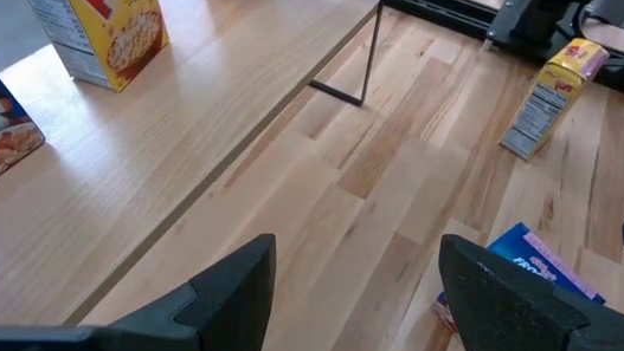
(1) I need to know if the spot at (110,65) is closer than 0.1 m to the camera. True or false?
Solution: False
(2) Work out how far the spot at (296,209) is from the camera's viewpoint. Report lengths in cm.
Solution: Approximately 41.1 cm
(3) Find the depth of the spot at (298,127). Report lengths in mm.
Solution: Approximately 484 mm
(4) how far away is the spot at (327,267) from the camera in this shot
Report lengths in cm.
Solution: Approximately 37.2 cm
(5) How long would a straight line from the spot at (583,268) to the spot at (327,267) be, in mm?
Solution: Approximately 265 mm
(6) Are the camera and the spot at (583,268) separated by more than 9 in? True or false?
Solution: True
